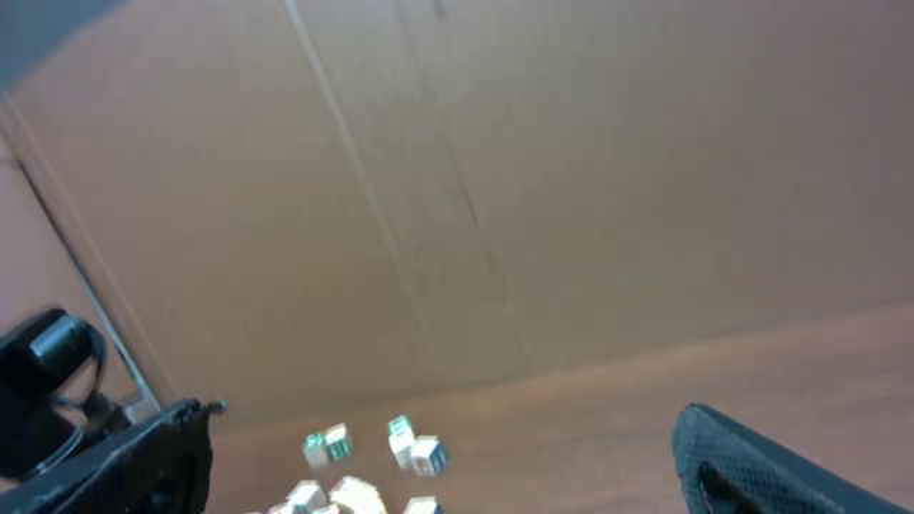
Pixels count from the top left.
Where along the depth axis is the bird cube at pixel x=430, y=456, counting from the camera, in meters? Reply in plain English.
The camera depth at the bird cube at pixel x=430, y=456 is 0.553 m.

width check, the bird cube at pixel x=430, y=456 vs 0.079 m: is it wider
True or false?
False.

The whitish bone cube at pixel x=309, y=491 from the bird cube at pixel x=430, y=456, distance, in meters? Reply in plain English.
Measured in 3D, the distance from the whitish bone cube at pixel x=309, y=491 to the bird cube at pixel x=430, y=456 is 0.161 m.

